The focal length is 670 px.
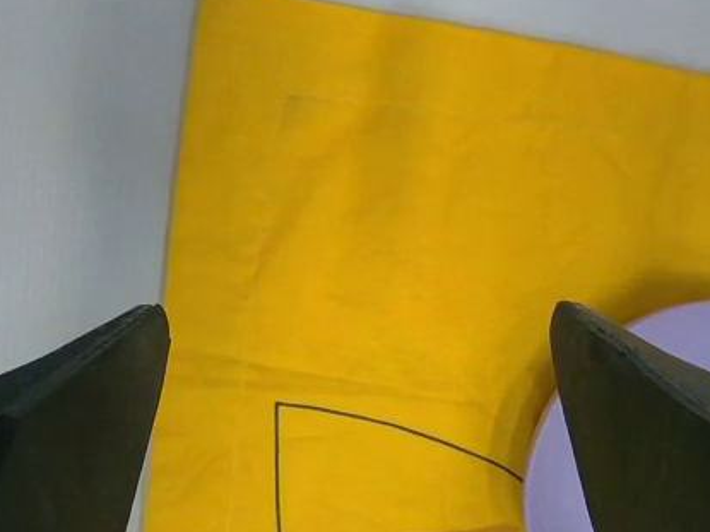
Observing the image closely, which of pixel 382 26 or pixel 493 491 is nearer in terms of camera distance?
pixel 382 26

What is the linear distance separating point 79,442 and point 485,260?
268mm

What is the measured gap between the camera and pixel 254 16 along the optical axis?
30.3 cm

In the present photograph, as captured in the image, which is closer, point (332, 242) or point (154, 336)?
point (154, 336)

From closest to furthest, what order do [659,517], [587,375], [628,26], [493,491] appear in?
[659,517] → [587,375] → [628,26] → [493,491]

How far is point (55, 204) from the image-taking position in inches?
12.04

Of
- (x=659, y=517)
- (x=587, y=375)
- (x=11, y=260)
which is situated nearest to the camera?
(x=659, y=517)

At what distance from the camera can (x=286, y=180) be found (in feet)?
1.05

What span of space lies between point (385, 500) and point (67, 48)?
27.6 centimetres

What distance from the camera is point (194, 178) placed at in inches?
12.34

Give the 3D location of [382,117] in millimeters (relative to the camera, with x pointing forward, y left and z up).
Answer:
(323, -13, 73)

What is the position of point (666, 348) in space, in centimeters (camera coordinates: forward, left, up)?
(36.8, -17.1, -4.5)

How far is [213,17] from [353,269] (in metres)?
0.14

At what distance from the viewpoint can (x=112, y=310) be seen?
320 mm

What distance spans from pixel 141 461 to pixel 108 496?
1.8 cm

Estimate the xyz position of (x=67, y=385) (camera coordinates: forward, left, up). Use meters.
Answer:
(0.100, 0.043, -0.018)

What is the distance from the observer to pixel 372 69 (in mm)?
318

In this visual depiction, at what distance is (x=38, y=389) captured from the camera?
0.312ft

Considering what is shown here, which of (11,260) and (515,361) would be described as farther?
(515,361)

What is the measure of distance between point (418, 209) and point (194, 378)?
0.14 metres

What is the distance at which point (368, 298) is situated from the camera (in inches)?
13.40

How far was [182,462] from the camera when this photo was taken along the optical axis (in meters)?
0.34

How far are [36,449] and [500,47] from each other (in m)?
0.29
